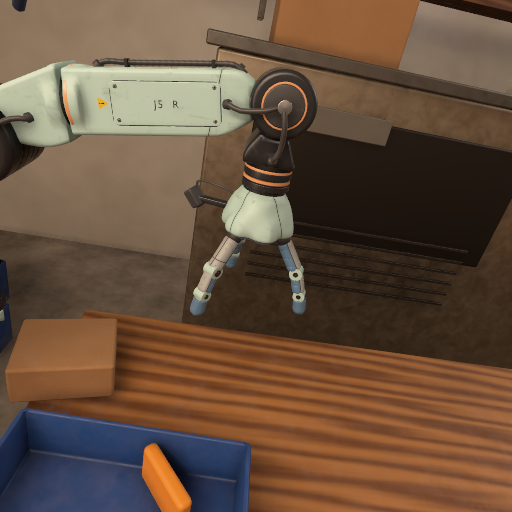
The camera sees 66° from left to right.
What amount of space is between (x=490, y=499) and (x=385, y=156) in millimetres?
1217

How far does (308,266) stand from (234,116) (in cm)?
150.1

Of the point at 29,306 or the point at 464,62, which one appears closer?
the point at 29,306

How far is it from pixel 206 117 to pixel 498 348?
230.1 cm

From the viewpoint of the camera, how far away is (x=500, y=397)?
3.976 feet

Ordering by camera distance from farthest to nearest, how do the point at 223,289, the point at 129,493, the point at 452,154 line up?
the point at 223,289
the point at 452,154
the point at 129,493

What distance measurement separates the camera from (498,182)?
5.583 feet

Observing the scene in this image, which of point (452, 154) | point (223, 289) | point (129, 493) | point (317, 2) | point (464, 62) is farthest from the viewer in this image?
point (464, 62)

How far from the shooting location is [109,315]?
1.200 m

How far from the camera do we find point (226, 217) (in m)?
0.501

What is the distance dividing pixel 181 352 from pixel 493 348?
184.0cm

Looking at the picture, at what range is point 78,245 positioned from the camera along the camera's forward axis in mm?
3031

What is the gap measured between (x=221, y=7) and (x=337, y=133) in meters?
1.380

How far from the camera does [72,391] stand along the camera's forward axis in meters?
0.903

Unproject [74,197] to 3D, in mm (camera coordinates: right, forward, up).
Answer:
(-1333, 2905, 430)

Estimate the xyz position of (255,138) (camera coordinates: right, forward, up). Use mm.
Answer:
(-1, 443, 132)

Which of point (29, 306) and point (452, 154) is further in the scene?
point (29, 306)

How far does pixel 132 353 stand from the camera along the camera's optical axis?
42.55 inches

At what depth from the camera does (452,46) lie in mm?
2491

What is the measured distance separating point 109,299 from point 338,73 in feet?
6.173

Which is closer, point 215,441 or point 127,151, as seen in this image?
point 215,441

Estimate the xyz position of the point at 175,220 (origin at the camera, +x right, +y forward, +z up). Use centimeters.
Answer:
(-61.1, 300.5, 27.0)

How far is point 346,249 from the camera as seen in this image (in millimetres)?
1853
